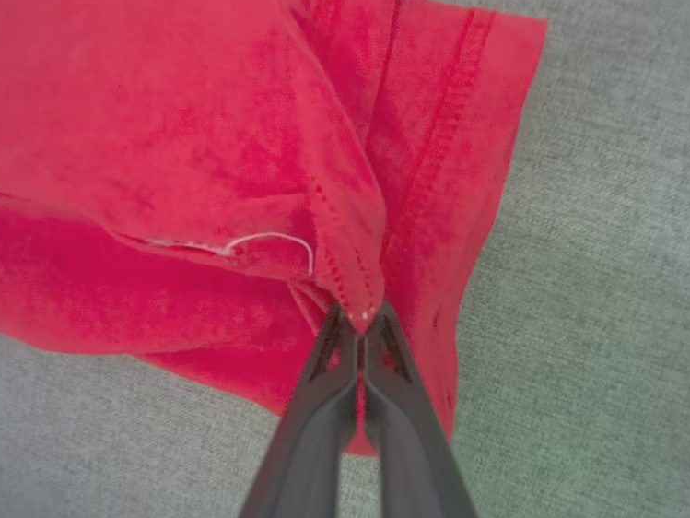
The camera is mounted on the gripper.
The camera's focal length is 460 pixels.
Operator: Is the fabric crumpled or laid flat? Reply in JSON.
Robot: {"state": "crumpled"}
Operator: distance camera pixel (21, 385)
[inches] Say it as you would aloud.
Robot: six inches
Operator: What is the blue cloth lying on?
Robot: The cloth is red, on a grey surface.
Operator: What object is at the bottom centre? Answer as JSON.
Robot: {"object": "gripper"}
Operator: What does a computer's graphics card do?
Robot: It processes and renders the images shown on a display.
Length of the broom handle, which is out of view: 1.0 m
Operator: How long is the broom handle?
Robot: The broom handle is 1.0 m long.
